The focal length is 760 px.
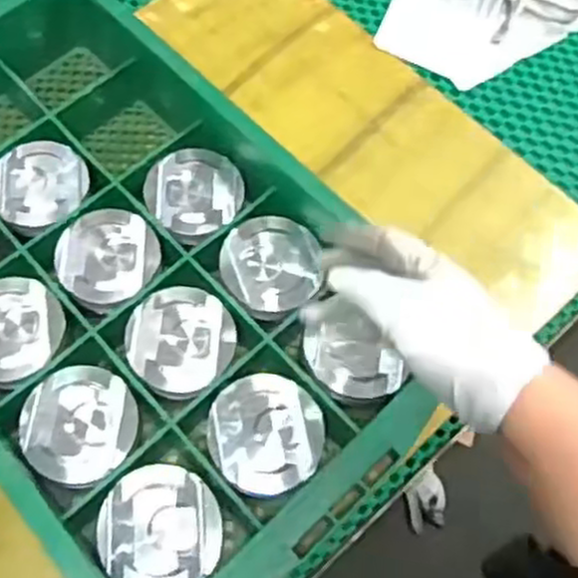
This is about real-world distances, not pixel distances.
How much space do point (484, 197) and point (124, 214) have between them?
1.144ft

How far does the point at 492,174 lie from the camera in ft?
2.465

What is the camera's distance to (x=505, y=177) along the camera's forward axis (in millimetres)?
747

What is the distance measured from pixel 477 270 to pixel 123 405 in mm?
345

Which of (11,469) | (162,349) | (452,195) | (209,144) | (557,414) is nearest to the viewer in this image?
(557,414)

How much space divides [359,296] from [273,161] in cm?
22.5

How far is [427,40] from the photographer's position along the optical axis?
823 millimetres

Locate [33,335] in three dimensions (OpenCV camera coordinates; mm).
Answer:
(-197, 36, 574)

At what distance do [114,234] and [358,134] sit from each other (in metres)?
0.287

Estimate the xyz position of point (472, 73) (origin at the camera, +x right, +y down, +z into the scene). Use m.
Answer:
(0.195, -0.230, 0.810)

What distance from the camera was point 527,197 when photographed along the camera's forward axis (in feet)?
2.405

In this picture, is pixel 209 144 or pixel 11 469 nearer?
pixel 11 469

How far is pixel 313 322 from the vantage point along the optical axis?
1.608ft

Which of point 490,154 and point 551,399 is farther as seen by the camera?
point 490,154

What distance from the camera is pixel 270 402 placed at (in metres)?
0.569

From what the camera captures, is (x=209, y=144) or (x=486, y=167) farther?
(x=486, y=167)

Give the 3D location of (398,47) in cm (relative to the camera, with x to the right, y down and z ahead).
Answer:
(11.8, -26.2, 81.4)

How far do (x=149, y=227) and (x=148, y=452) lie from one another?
18.1 cm

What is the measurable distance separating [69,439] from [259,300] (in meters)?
0.180

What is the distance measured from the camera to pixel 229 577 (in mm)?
481

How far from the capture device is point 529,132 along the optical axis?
790 millimetres

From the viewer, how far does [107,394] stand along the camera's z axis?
0.558 metres

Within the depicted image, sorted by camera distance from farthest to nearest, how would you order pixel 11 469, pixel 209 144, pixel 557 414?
pixel 209 144 → pixel 11 469 → pixel 557 414
